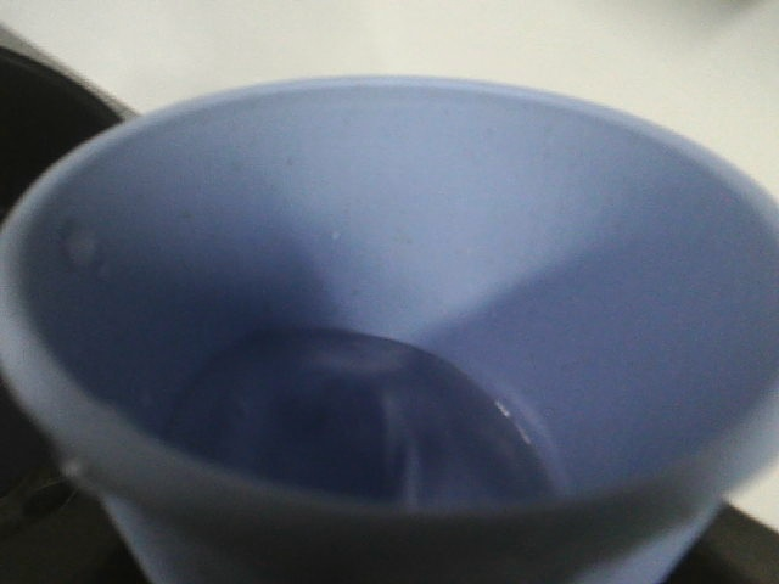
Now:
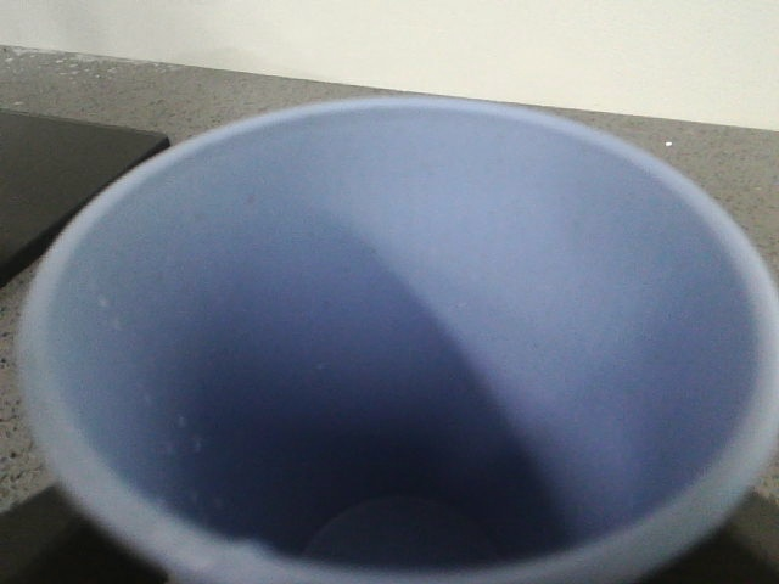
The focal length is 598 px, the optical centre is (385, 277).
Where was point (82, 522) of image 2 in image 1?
on the gripper
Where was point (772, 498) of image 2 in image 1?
out of view
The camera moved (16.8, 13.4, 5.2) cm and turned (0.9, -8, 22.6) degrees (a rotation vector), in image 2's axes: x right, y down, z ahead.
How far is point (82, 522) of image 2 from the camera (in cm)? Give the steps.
In image 1: it moves with the camera, so can't triangulate
Depth by eye ≈ 6.7 cm
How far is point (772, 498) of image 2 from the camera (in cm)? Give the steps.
In image 1: out of view, so can't triangulate
Depth by eye ≈ 16.5 cm
